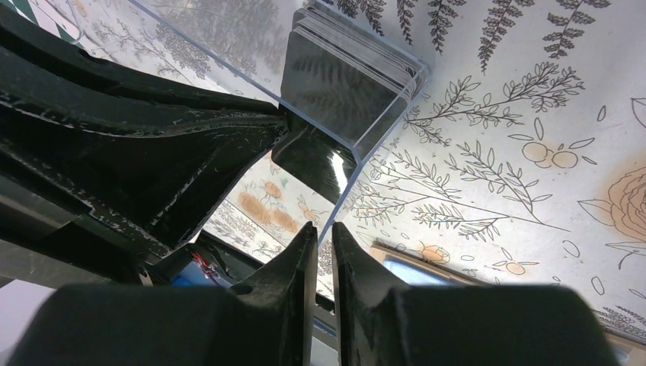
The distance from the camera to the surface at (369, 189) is 20.6 centimeters.
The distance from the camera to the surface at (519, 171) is 14.1 centimeters.
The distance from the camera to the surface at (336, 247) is 11.5 centimeters.
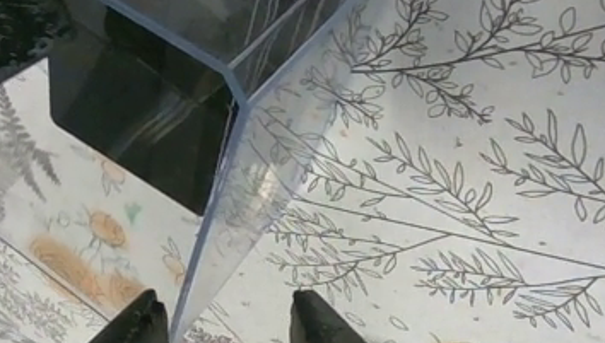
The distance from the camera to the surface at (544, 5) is 14.5 centimeters.
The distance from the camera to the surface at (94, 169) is 25.8 centimeters.
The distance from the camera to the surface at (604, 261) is 17.3 centimeters.
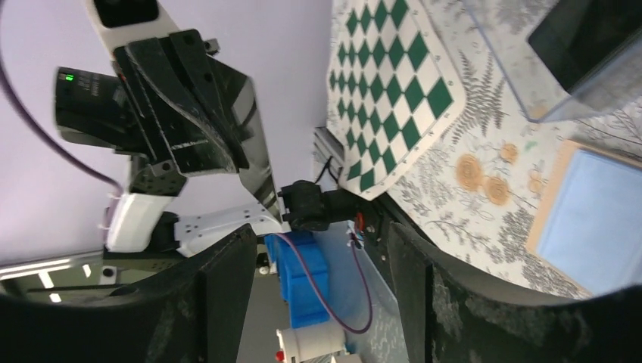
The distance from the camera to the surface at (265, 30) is 71.2 centimeters.
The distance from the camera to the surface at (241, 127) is 26.2 centimeters.
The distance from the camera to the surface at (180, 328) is 6.8 centimeters.
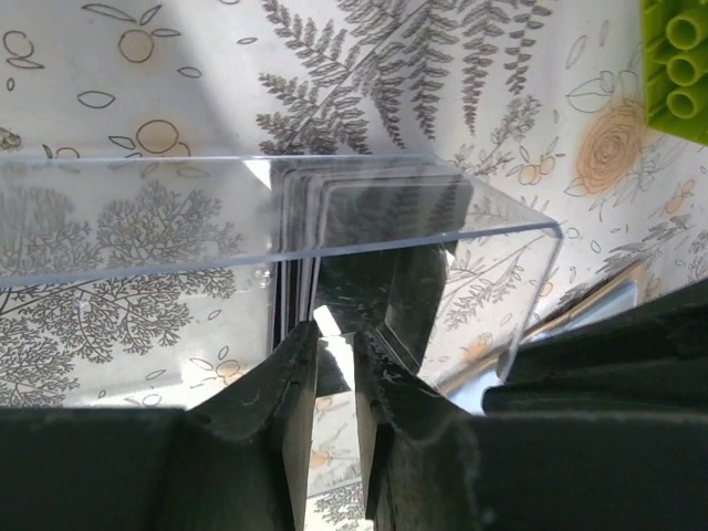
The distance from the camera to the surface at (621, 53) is 19.3 centimeters.
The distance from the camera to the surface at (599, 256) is 26.1 centimeters.
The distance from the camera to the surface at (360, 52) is 14.8 centimeters.
